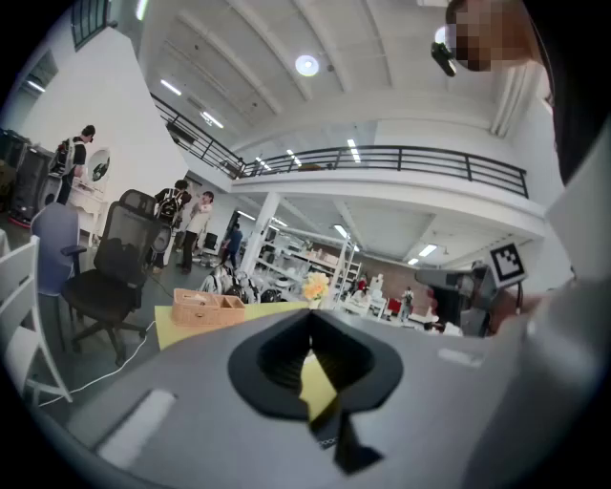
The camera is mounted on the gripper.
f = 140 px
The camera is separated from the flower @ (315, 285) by 689 mm.
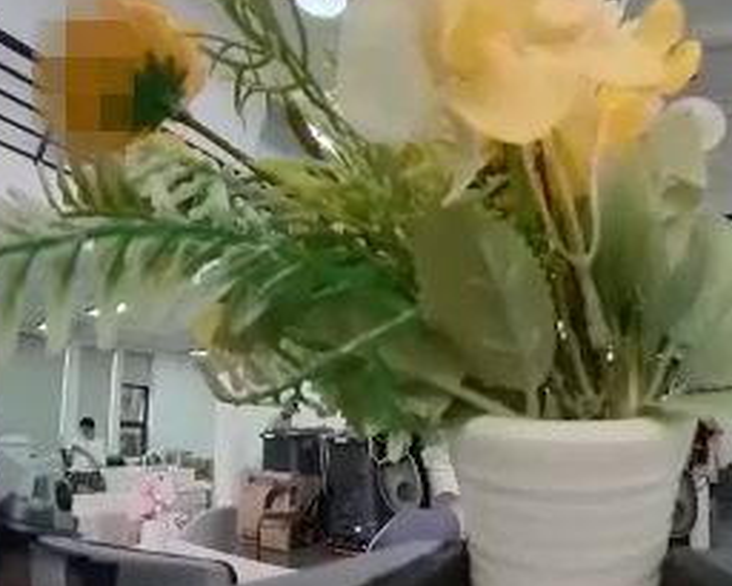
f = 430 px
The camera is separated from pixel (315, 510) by 3730 mm.
